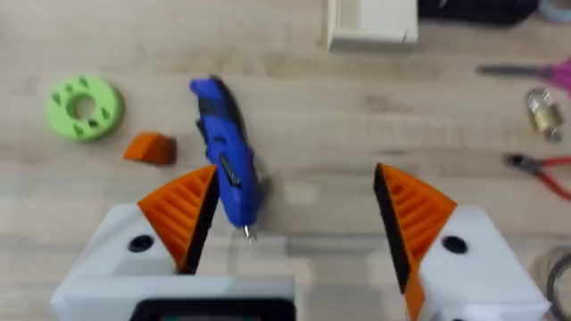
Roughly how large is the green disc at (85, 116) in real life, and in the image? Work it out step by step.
True span ~ 8.5 cm
Edges: (85, 76), (85, 140)
Apparent span = 140 - 76 = 64 px
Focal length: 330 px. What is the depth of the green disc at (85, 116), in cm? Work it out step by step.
Depth = focal length * true span / apparent span = 330 * 8.5 / 64 = 43.8 cm
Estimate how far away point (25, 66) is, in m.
0.442
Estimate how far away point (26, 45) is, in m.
0.446
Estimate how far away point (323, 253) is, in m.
0.432
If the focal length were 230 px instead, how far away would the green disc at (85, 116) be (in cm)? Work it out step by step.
Depth = focal length * true span / apparent span = 230 * 8.5 / 64 = 30.5 cm
